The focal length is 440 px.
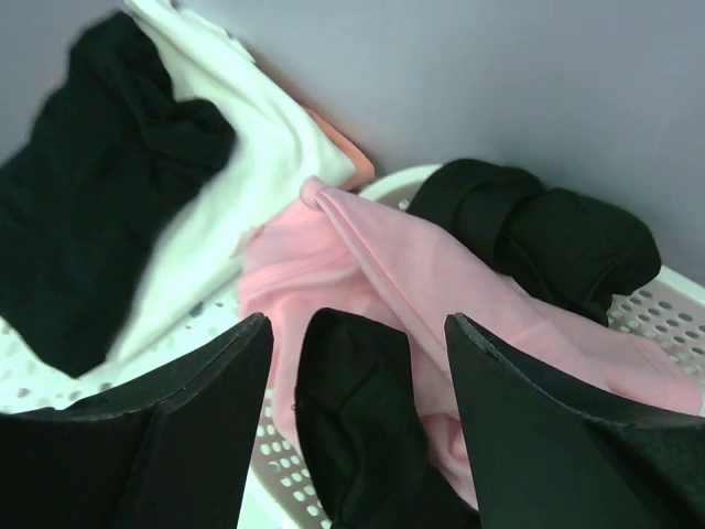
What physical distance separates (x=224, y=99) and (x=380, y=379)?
0.268 meters

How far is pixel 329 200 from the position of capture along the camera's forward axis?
24.0 centimetres

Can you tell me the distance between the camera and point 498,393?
9.6 cm

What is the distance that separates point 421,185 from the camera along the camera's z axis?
0.928ft

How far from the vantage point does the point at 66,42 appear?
0.435 metres

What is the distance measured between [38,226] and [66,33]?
21.2 cm

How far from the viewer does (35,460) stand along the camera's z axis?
0.156ft

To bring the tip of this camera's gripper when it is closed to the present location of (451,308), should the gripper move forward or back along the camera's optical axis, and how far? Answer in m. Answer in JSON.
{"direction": "forward", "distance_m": 0.072}

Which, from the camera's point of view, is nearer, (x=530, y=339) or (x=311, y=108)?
(x=530, y=339)

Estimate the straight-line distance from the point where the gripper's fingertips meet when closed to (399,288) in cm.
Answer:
7.9

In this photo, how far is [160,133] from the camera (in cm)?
33.4

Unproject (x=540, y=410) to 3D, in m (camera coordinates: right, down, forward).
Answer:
(0.031, 0.024, 0.074)

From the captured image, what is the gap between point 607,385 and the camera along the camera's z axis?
0.235 m

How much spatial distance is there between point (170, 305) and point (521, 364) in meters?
0.331

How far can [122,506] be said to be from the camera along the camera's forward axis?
0.063 m

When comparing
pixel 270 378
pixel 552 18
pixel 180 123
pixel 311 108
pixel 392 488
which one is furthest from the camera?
pixel 311 108

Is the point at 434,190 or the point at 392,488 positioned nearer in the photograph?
the point at 392,488

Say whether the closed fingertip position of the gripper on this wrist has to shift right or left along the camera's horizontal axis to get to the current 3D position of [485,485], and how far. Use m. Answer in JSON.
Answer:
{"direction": "right", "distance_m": 0.032}

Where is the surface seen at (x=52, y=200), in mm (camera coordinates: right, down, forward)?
(-262, -60, 362)

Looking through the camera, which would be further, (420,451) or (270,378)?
(270,378)

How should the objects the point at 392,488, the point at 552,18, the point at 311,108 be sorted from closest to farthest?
the point at 552,18 < the point at 392,488 < the point at 311,108

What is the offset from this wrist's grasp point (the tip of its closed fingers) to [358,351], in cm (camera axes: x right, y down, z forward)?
(0.0, 2.3, 7.4)

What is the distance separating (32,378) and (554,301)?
0.456 m

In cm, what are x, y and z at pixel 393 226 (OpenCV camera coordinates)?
(1.8, -2.4, 23.7)

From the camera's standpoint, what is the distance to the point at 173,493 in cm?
7.4

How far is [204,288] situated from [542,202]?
270mm

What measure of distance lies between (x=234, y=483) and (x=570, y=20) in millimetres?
197
